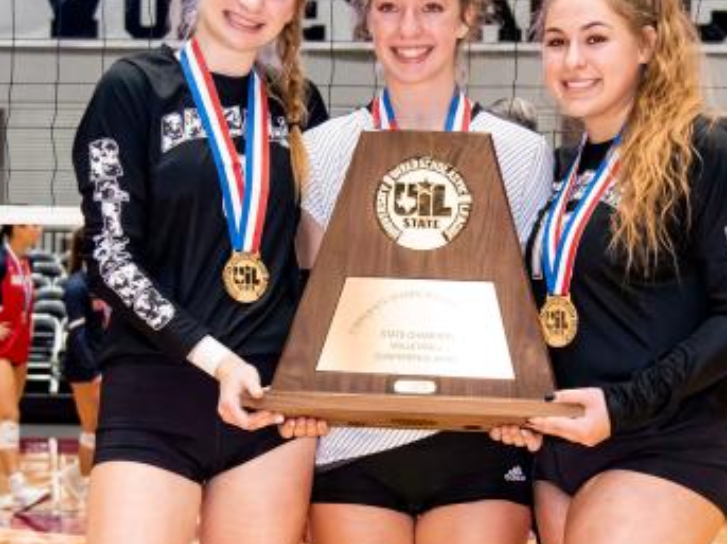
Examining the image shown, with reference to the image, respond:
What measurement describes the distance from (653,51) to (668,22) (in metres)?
0.05

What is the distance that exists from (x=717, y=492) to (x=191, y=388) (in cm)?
82

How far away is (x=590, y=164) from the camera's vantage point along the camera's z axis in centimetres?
301

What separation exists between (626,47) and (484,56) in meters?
14.6

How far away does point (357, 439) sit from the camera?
295 centimetres

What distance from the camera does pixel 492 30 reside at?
1692 centimetres

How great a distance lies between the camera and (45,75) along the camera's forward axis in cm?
1829

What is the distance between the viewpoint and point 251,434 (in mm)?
2957

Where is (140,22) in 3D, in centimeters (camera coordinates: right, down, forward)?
(-194, -218, 1712)

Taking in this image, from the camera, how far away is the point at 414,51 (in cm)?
303

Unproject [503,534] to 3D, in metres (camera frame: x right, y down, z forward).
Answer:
(0.22, 0.40, 2.95)

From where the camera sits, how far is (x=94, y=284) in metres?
3.08

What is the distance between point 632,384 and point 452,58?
64cm

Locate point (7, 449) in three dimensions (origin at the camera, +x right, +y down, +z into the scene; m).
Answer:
(-1.90, 0.95, 10.32)

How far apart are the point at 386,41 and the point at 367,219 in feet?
1.02

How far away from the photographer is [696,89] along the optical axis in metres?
2.98

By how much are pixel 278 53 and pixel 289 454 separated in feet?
2.22

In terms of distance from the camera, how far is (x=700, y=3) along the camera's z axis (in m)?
17.0
